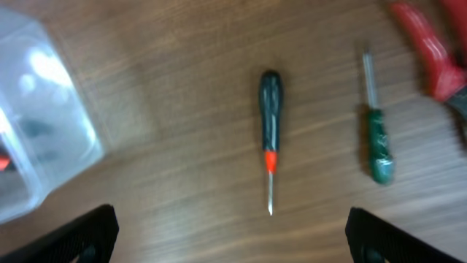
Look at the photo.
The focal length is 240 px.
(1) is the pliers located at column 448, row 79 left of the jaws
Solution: no
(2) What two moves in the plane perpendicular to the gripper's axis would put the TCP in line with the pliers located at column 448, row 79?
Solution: right by 0.183 m, up by 0.028 m
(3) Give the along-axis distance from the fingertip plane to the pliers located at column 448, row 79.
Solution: 0.128 m
